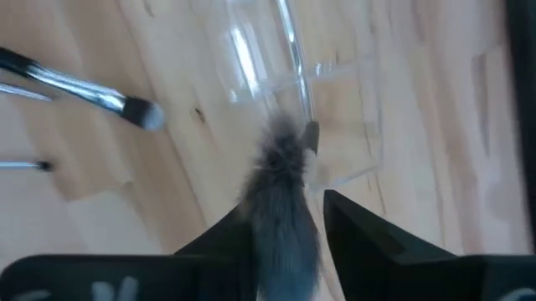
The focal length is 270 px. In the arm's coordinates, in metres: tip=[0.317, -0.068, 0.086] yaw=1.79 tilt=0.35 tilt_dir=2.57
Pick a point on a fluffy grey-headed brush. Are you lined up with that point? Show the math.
Fluffy grey-headed brush: pixel (289, 283)
Going straight down, the gripper lands at: (248, 160)
Gap right in the image ~ -0.010 m, ignoring height (the point only appears right of the landing spot because of the viewpoint)
Gap up in the image ~ -0.020 m
Image right, in the arm's axes = (cos(yaw), sin(yaw)) = (cos(1.79), sin(1.79)) = (-0.217, 0.976)
Image up, in the arm's axes = (-sin(yaw), cos(yaw)) = (-0.976, -0.217)
Move = gap right * image right + gap up * image up = -0.010 * (-0.217, 0.976) + (-0.020) * (-0.976, -0.217) = (0.022, -0.005) m
Goal = tip + move = (0.317, -0.068) + (0.022, -0.005) = (0.339, -0.073) m
Distance to move = sqrt(0.022**2 + (-0.005)**2) = 0.023 m
Lined up (within 0.02 m)? 0.023 >= 0.02, so no
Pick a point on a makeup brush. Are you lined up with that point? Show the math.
Makeup brush: pixel (142, 112)
Going straight down, the gripper lands at: (248, 160)
Gap right in the image ~ -0.072 m
Gap up in the image ~ 0.036 m
Image right, in the arm's axes = (cos(yaw), sin(yaw)) = (cos(1.79), sin(1.79)) = (-0.217, 0.976)
Image up, in the arm's axes = (-sin(yaw), cos(yaw)) = (-0.976, -0.217)
Move = gap right * image right + gap up * image up = -0.072 * (-0.217, 0.976) + 0.036 * (-0.976, -0.217) = (-0.020, -0.078) m
Goal = tip + move = (0.317, -0.068) + (-0.020, -0.078) = (0.297, -0.146) m
Distance to move = sqrt((-0.020)**2 + (-0.078)**2) = 0.081 m
Lined up (within 0.02 m)? 0.081 >= 0.02, so no
